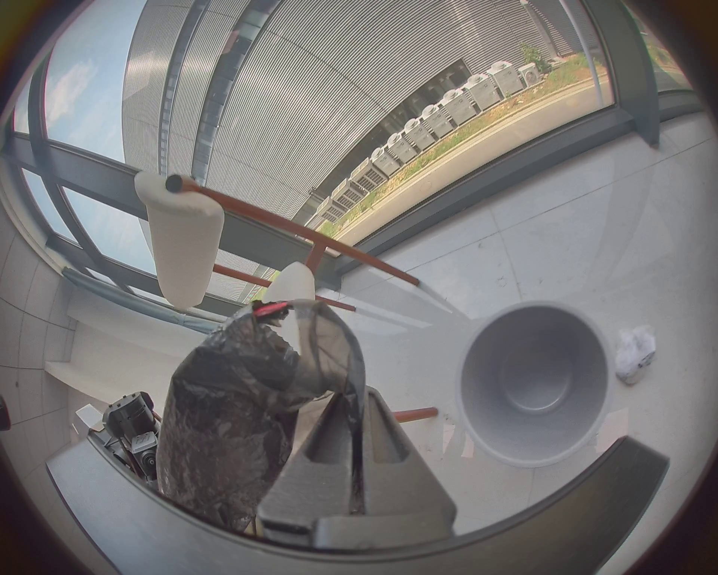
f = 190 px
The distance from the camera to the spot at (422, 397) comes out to 524 mm.
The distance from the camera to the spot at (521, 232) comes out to 432 mm.
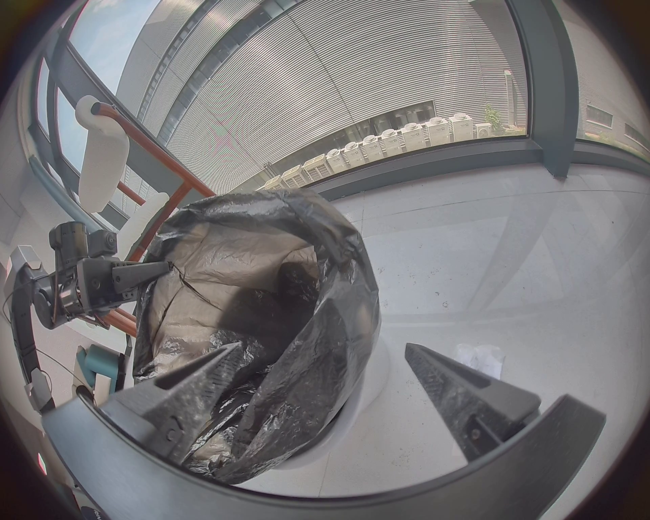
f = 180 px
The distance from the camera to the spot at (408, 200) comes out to 471 mm.
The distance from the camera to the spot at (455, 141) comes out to 405 mm.
